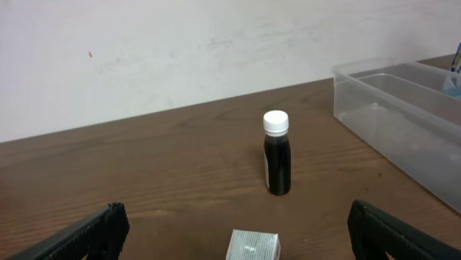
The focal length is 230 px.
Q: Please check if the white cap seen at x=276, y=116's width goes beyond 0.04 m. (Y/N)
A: N
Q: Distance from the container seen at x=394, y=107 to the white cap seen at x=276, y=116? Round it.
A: Straight line: 17 cm.
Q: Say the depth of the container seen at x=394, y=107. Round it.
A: The depth is 31 cm.
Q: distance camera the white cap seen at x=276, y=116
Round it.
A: Estimated at 28 cm.
